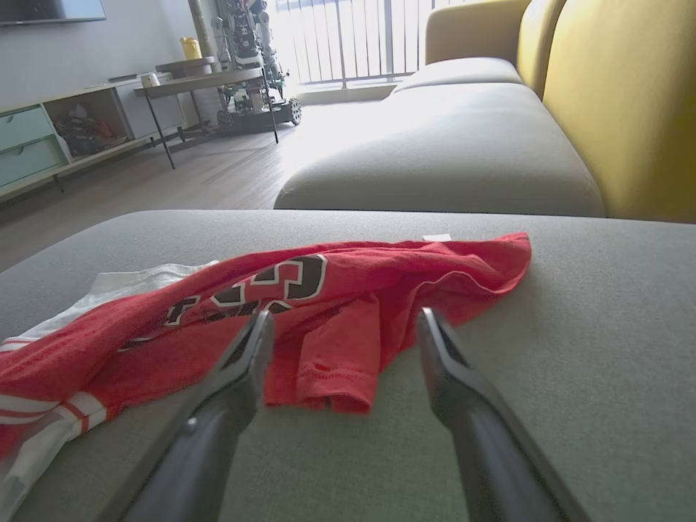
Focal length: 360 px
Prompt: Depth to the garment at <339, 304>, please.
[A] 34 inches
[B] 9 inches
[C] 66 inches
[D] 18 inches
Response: B

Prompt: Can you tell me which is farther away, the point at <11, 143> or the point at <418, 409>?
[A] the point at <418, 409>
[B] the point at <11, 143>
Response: B

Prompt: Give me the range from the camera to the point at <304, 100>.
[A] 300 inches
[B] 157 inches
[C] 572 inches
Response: B

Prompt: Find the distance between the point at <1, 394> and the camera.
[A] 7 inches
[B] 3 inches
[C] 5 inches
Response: A

